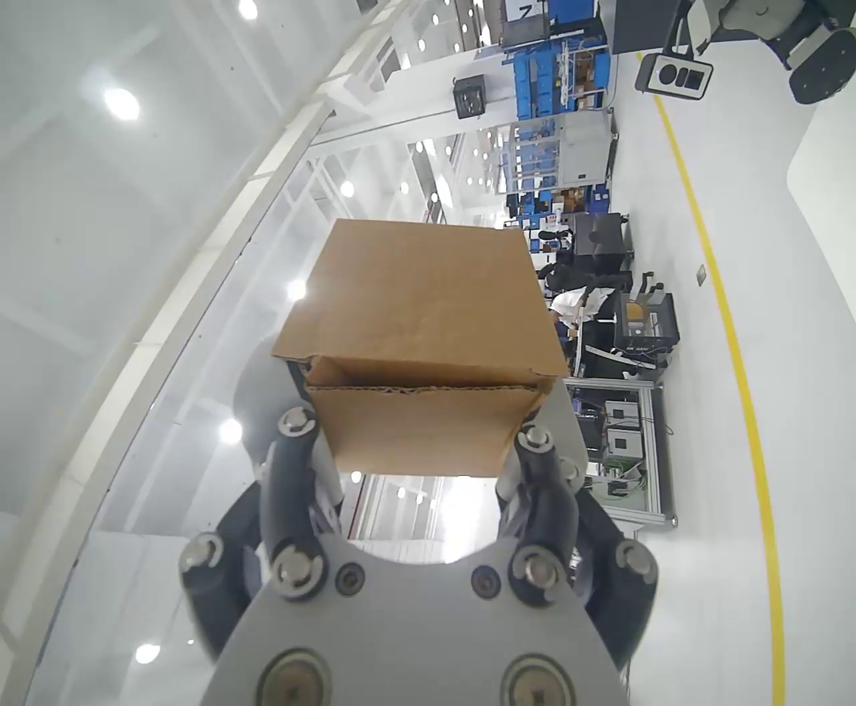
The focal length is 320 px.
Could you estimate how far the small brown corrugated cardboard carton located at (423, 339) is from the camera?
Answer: about 0.092m
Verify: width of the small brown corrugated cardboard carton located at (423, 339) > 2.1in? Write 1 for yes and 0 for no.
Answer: 1
